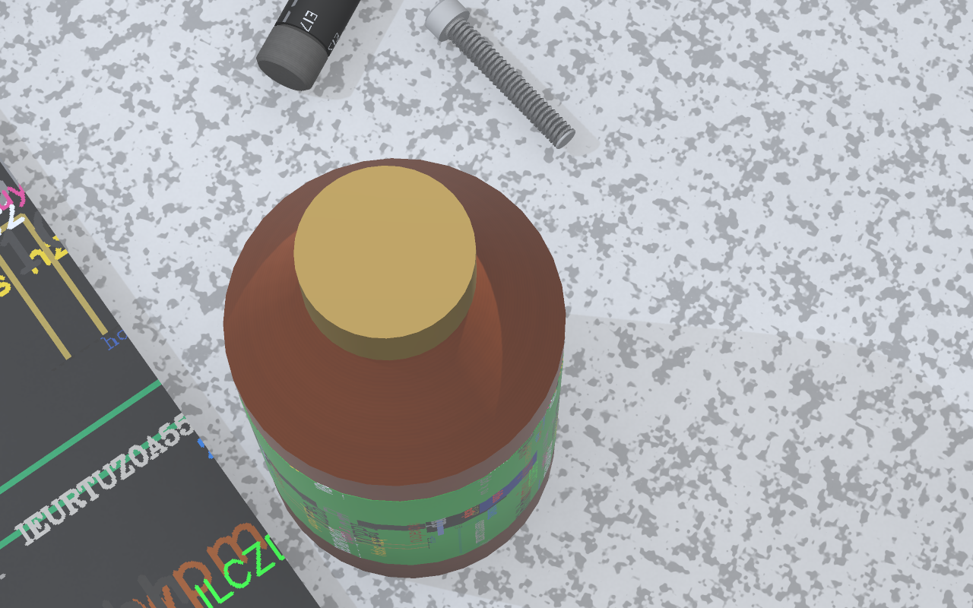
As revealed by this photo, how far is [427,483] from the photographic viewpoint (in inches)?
16.49

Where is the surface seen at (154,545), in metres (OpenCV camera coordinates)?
(-0.069, 0.050, 0.491)

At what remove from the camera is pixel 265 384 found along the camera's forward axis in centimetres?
41.7

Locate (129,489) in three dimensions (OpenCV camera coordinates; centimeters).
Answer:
(-7.4, 3.9, 49.4)

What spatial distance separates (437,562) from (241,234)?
0.09 metres

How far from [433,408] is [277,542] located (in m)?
0.11

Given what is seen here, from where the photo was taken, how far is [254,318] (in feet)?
1.37

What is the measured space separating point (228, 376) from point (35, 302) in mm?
44

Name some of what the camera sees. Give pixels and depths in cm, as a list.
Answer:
- bottle (400, 362): 40.2 cm

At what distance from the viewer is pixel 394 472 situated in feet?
1.36

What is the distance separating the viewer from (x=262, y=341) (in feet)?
1.36

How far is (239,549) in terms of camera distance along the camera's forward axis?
491mm

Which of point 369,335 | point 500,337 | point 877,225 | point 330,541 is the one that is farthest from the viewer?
point 877,225

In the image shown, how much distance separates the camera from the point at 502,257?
0.41 m

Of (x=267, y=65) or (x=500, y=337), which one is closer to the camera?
(x=500, y=337)

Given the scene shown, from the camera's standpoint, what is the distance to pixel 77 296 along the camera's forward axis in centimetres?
50.7

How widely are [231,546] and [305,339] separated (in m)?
0.10

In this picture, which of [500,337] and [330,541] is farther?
[330,541]
